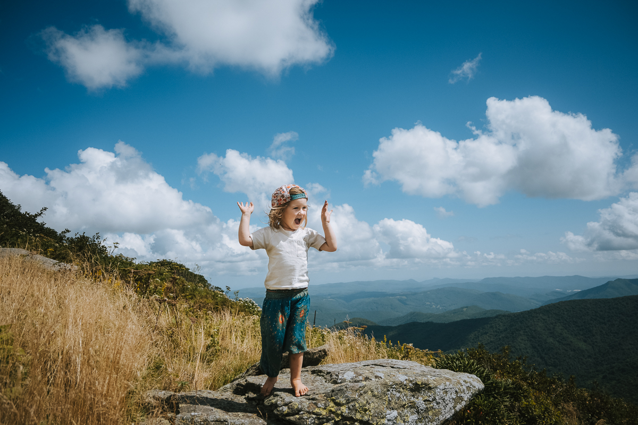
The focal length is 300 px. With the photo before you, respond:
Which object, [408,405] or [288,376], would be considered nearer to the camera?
[408,405]

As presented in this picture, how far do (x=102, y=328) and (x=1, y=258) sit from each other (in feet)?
16.3

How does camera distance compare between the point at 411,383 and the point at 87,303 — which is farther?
the point at 87,303

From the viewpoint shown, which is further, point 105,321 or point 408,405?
point 105,321

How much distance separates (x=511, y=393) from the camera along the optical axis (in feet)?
17.4

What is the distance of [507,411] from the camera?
15.2 ft

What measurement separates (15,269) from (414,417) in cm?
714

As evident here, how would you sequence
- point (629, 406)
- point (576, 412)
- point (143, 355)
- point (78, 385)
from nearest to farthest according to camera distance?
1. point (78, 385)
2. point (143, 355)
3. point (576, 412)
4. point (629, 406)

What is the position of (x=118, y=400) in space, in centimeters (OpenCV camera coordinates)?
(-173, 162, 263)

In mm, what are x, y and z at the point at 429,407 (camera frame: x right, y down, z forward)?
(1186, 2095, 3279)

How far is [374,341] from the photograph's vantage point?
274 inches

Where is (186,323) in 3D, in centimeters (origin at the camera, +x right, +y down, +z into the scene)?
(-256, 215, 589)

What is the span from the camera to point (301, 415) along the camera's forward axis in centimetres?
297

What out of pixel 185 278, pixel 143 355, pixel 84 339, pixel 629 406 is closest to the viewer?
pixel 84 339

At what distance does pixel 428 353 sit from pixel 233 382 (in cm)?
484

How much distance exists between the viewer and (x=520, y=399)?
5266 millimetres

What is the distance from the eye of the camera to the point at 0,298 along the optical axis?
4.11 metres

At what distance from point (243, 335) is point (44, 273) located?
4204mm

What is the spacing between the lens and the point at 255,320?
762 cm

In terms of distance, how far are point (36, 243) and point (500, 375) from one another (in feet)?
43.3

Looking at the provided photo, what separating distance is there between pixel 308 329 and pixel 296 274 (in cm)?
420

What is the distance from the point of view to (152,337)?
4816mm

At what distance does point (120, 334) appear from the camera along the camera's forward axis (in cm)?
352
